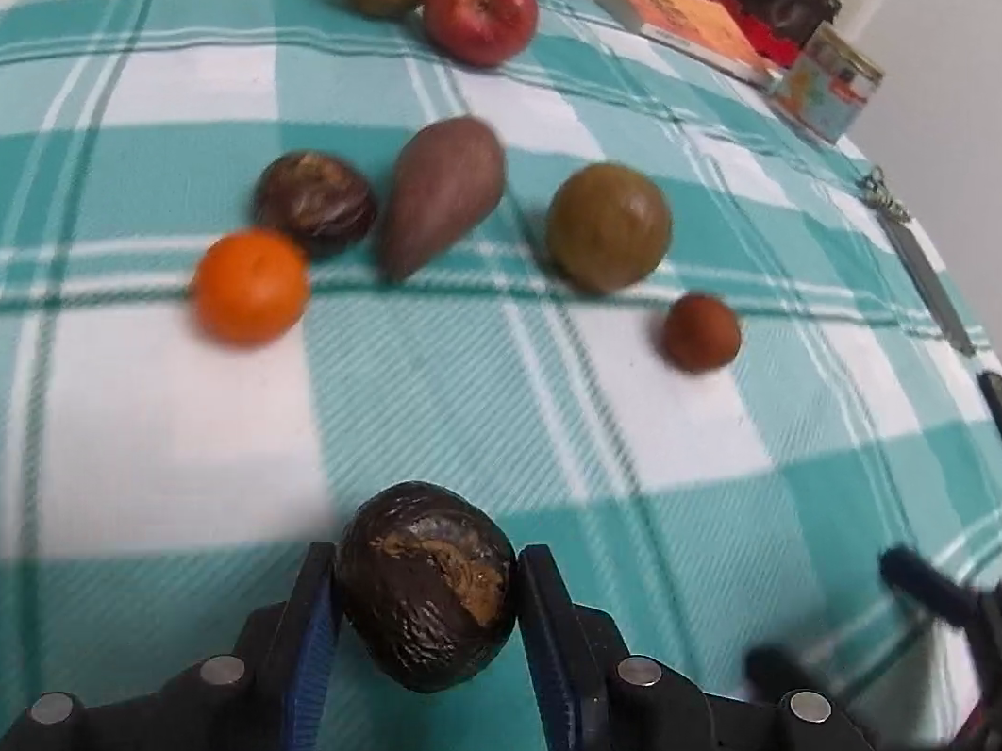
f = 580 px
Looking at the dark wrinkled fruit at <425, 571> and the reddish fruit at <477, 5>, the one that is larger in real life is the reddish fruit.
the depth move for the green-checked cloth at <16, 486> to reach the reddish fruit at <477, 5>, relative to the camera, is farther
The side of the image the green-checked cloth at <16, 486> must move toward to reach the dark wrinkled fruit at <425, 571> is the right.
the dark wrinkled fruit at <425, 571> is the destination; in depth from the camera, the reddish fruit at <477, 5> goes closer
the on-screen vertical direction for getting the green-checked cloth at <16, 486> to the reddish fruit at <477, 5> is up
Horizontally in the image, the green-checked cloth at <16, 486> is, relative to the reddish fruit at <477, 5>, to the left.
